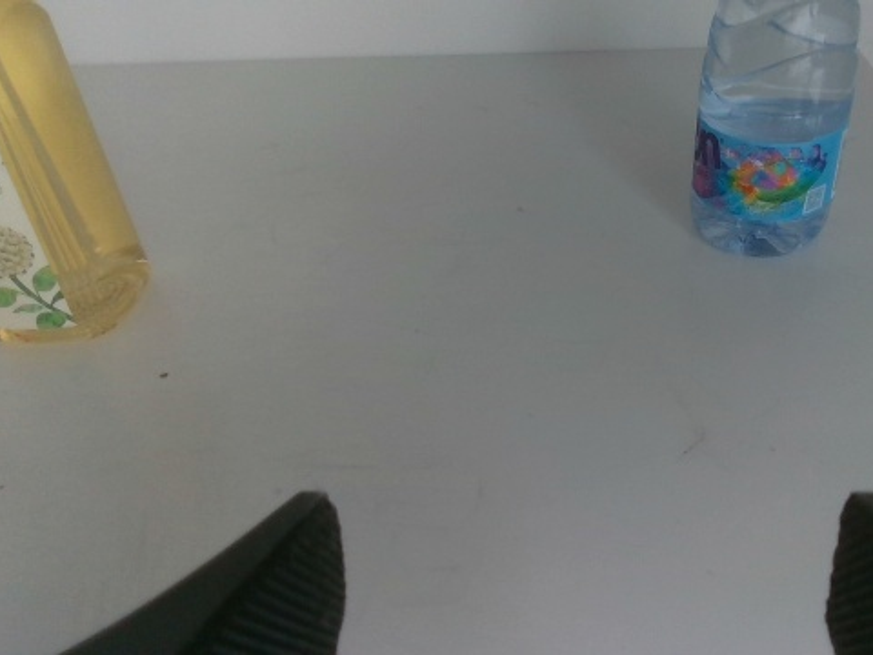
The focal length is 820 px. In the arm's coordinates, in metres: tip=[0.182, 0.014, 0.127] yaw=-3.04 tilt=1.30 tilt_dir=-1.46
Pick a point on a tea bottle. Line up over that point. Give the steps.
Tea bottle: at (37, 173)
Where the gripper would land: below the image
Gap right in the image ≈ -0.206 m
Gap up in the image ≈ 0.213 m
Image right, in the arm's axes = (cos(yaw), sin(yaw)) = (cos(-3.04), sin(-3.04)) = (-0.995, -0.101)
Image up, in the arm's axes = (-sin(yaw), cos(yaw)) = (0.101, -0.995)
Move = gap right × image right + gap up × image up = -0.206 × (-0.995, -0.101) + 0.213 × (0.101, -0.995) = (0.226, -0.191) m
Goal = tip + move = (0.182, 0.014) + (0.226, -0.191) = (0.408, -0.177) m
Distance to move = √(0.226² + (-0.191)²) = 0.296 m
Lined up before the move (within 0.02 m)? 0.296 ≥ 0.02, so no
